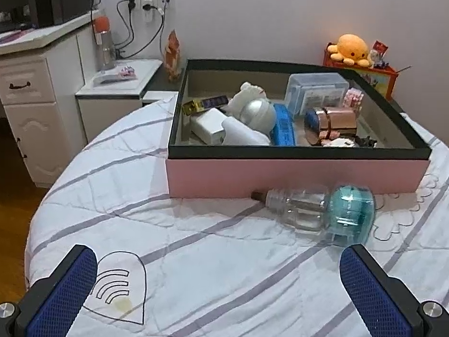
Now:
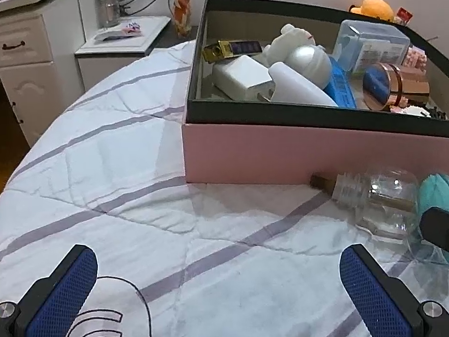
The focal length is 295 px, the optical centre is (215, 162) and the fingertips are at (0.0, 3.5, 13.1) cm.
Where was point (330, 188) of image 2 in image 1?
[263, 199]
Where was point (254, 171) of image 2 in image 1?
[213, 189]
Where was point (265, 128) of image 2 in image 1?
[219, 161]
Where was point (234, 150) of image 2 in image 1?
[198, 175]
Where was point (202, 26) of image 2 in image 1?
[183, 82]
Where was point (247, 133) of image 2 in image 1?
[206, 165]
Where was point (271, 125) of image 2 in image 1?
[223, 159]
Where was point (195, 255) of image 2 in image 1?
[173, 239]
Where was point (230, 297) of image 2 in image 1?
[193, 262]
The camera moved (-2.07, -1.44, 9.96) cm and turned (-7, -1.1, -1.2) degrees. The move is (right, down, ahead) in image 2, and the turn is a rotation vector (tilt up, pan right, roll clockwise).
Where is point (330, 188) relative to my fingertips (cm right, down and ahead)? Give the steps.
Same point in image 1: (263, 199)
Lens distortion: too large to triangulate
Depth by eye ≈ 17.4 cm
Right of the camera ≈ 7.2 cm
Down from the camera ≈ 1.6 cm
From the fingertips = (right, down, depth) − fingertips = (7.2, 1.6, 17.4) − (0.0, 3.5, 13.1) = (7.2, -1.9, 4.3) cm
Would the fingertips close on that exact spot? no
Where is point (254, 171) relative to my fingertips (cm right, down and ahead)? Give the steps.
Same point in image 1: (213, 189)
Lens distortion: small
Corrected for the turn = (213, 189) rotated by (7, 1.1, 1.2) degrees = (218, 153)
Shift in x = 218 − 254 = -36 px
Pixels from centre = 218 − 215 = 3 px
Depth = (focal length × move right − pixels from centre × move ahead) ÷ shift = (295 × (-2.07) − 3 × 9.96) ÷ (-36) = (-610.65 − 29.88) ÷ (-36) = -640.53 ÷ (-36) = 17.8 cm
Right of the camera = (x − centre x) × depth ÷ focal length = (254 − 215) × 17.8 ÷ 295 = 2.4 cm
Down from the camera = (y − centre y) × depth ÷ focal length = (171 − 162) × 17.8 ÷ 295 = 0.5 cm
From the fingertips = (right, down, depth) − fingertips = (2.4, 0.5, 17.8) − (0.0, 3.5, 13.1) = (2.4, -3.0, 4.7) cm
Would the fingertips close on that exact spot? no
